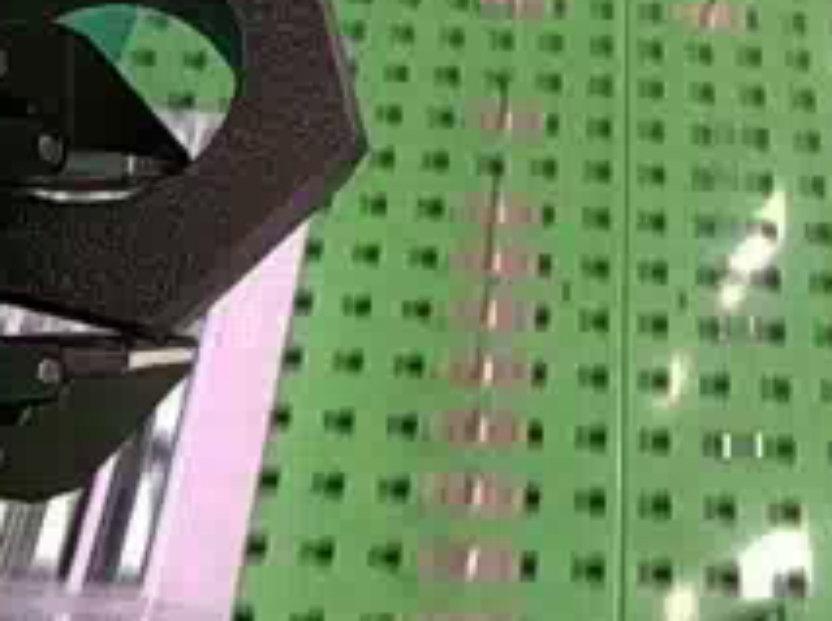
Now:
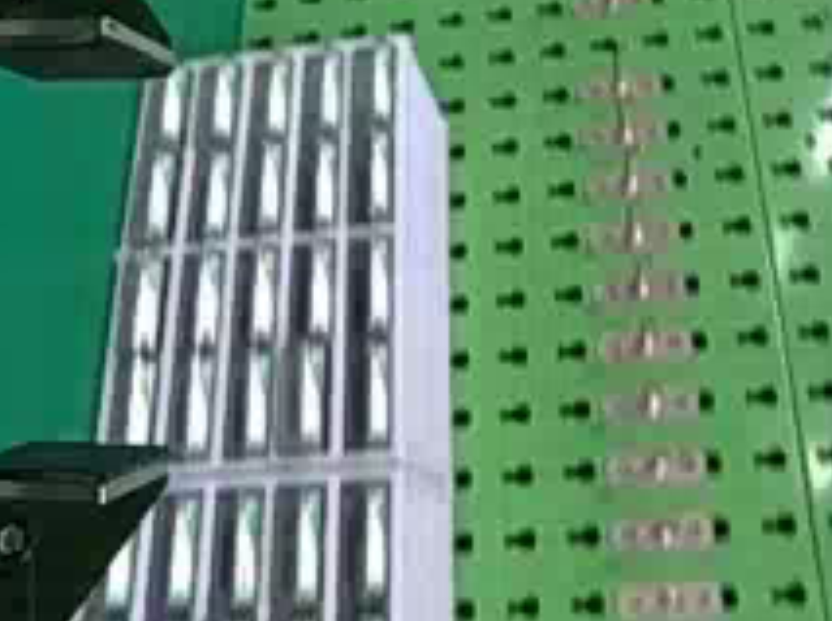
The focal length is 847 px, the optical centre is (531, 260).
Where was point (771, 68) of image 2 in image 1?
[655, 218]
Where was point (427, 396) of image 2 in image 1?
[216, 525]
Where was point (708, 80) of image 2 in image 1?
[590, 218]
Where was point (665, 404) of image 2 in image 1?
[484, 564]
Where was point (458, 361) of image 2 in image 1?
[267, 482]
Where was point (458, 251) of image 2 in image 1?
[293, 360]
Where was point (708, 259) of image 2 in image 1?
[558, 408]
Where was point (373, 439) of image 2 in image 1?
[122, 573]
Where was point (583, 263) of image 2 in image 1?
[425, 391]
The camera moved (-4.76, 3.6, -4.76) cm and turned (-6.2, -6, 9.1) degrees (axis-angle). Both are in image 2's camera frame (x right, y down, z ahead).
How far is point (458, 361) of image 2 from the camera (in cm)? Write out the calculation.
Same point in image 1: (267, 482)
Lens distortion: small
Corrected for the turn = (267, 482) rotated by (6.2, 6, -9.1) degrees = (395, 413)
Shift in x = 395 - 458 = -63 px
Pixels from centre = 395 - 531 = -136 px
Depth = (focal length * move right - pixels from centre * move ahead) / shift = (847 * (-4.76) - (-136) * (-4.76)) / (-63) = (-4031.72 - 647.36) / (-63) = -4679.08 / (-63) = 74.3 cm
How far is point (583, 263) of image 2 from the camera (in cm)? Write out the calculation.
Same point in image 1: (425, 391)
Lens distortion: small
Corrected for the turn = (425, 391) rotated by (6.2, 6, -9.1) degrees = (529, 306)
Shift in x = 529 - 583 = -54 px
Pixels from centre = 529 - 531 = -2 px
Depth = (focal length * move right - pixels from centre * move ahead) / shift = (847 * (-4.76) - (-2) * (-4.76)) / (-54) = (-4031.72 - 9.52) / (-54) = -4041.24 / (-54) = 74.8 cm
